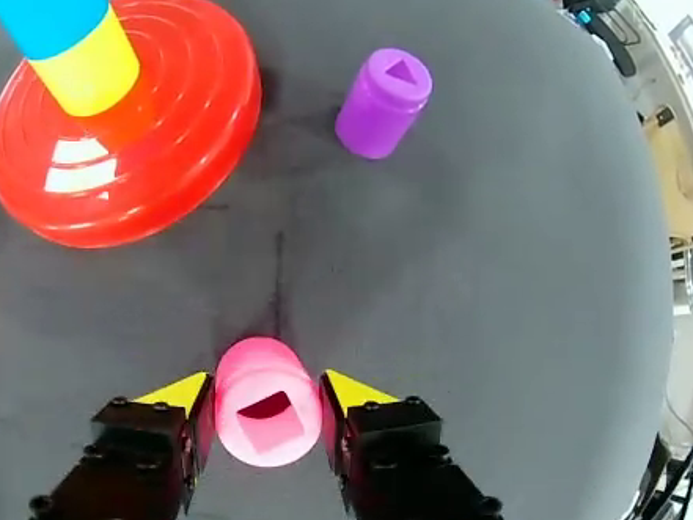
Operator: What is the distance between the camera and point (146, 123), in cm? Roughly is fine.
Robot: Roughly 12cm from the viewpoint.
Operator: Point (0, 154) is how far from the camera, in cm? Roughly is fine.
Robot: It's 9cm away.
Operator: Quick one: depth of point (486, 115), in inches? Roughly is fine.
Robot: Looks like 8in.
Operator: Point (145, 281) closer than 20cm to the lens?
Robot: yes
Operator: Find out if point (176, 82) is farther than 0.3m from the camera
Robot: no
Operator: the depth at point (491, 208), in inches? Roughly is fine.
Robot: The depth is 7in.
